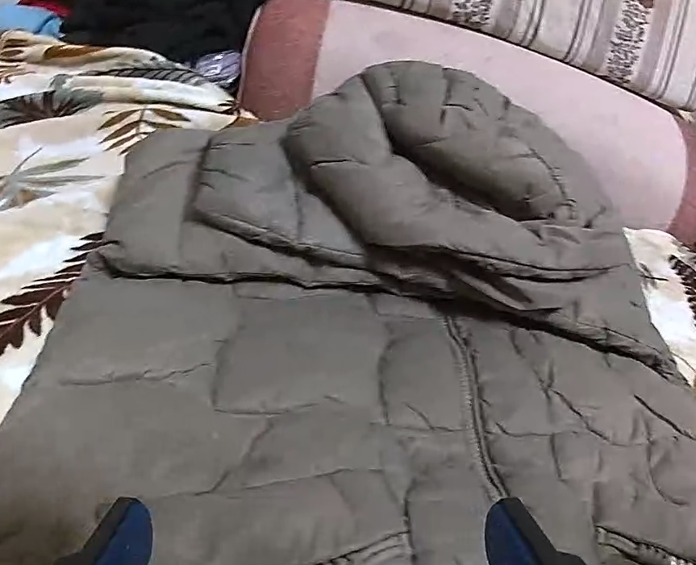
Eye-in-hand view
Prompt: The olive-grey quilted hooded jacket seen at (363,412) to the point at (51,14), how far in mm? Leave out the unit.
Response: 879

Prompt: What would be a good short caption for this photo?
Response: Folded quilted jacket on a bed

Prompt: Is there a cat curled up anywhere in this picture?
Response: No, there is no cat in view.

Prompt: If I'm looking through this camera, how far away is the olive-grey quilted hooded jacket seen at (363,412) in mm? Leave out the unit.
Response: 270

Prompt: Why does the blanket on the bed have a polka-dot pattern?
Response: The blanket actually has a leaf pattern, not polka dots.

